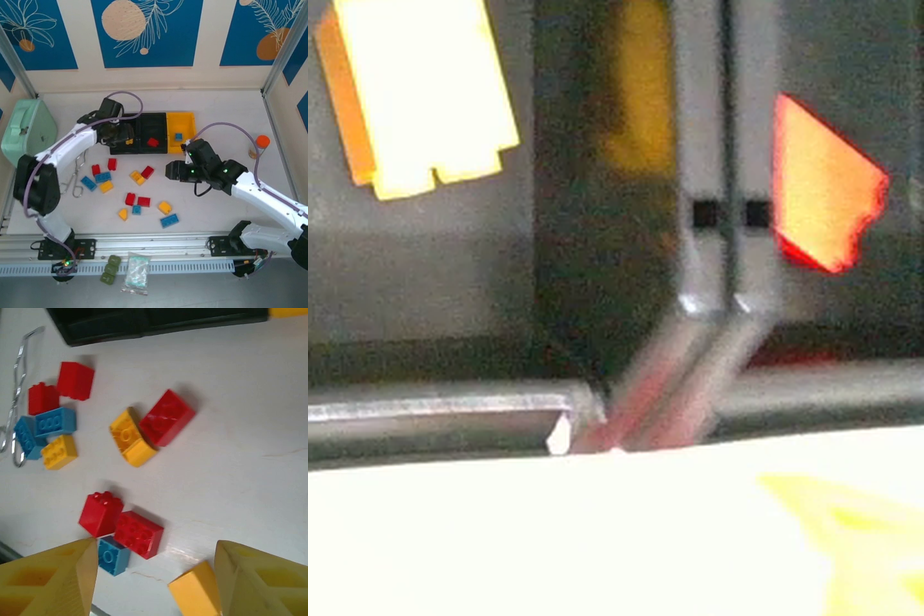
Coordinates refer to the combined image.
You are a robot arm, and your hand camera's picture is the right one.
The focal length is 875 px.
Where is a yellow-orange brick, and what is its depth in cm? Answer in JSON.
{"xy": [424, 83], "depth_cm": 18.6}
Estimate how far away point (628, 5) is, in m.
0.17
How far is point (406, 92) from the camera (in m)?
0.18
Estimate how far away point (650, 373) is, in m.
0.17
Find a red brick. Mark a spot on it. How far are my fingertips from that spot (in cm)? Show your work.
Where the fingertips would meet: pixel (514, 520), depth ≈ 9.4 cm
Red brick: pixel (829, 182), depth ≈ 23.4 cm
Forward = object depth - fingertip depth = 23.4 - 9.4 = 14.0 cm
Right of the fingertips ≈ 8.7 cm
Down from the fingertips ≈ -3.8 cm
Straight-line distance = √(forward² + right² + down²) = √(14.0² + 8.7² + (-3.8)²) = 16.9 cm
